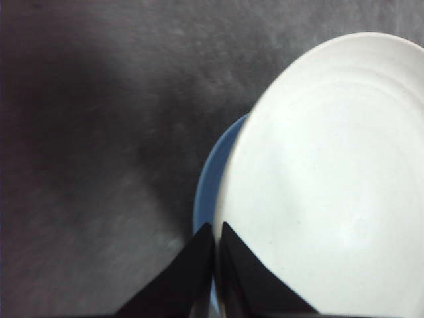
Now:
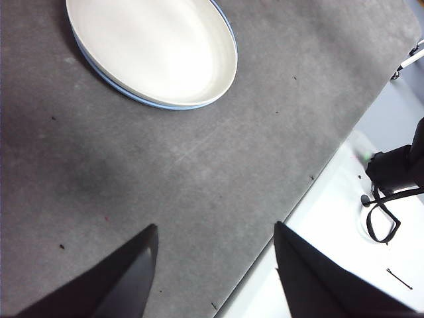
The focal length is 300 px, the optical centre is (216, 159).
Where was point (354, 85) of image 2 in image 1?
out of view
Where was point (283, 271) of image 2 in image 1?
on the gripper
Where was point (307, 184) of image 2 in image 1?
out of view
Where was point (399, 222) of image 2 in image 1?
out of view
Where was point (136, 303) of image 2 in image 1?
on the gripper
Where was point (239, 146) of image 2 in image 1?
out of view
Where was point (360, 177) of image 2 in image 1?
out of view
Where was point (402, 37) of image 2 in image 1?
out of view
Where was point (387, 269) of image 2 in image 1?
out of view
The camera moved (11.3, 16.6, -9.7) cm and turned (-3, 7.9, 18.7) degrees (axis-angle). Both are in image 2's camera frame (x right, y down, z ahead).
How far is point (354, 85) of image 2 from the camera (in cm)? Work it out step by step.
Match in image 1: out of view, so can't triangulate
Estimated depth ≈ 54.3 cm
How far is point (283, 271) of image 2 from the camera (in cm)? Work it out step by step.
Match in image 1: it moves with the camera, so can't triangulate
Estimated depth ≈ 10.8 cm
